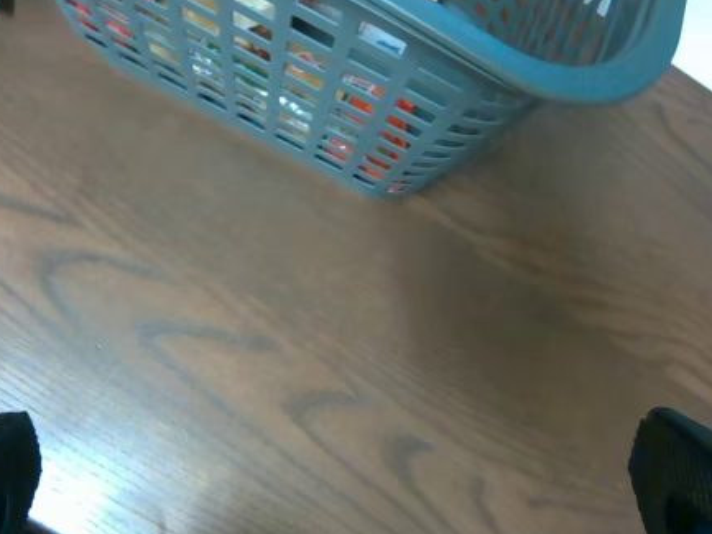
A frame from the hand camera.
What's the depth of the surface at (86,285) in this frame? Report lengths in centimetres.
42.7 centimetres or so.
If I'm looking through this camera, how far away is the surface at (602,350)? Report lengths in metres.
I'd say 0.522 metres.
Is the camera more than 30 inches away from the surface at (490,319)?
No
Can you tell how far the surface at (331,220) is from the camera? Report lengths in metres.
It's roughly 0.490 metres from the lens.
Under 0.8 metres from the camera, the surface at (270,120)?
Yes
